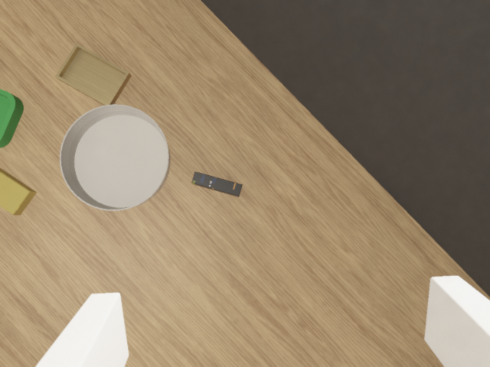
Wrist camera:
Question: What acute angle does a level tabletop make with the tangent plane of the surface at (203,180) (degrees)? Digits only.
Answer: 0

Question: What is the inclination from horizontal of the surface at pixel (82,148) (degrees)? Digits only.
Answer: 0

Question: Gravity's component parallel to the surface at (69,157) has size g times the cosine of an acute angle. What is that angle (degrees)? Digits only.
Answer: 5

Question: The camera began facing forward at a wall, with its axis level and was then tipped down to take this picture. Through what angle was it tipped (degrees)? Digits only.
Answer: 85

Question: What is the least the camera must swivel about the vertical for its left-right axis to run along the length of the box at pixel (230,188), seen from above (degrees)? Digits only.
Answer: 16

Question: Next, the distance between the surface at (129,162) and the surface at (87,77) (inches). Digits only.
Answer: 5

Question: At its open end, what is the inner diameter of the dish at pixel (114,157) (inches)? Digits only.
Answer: 5

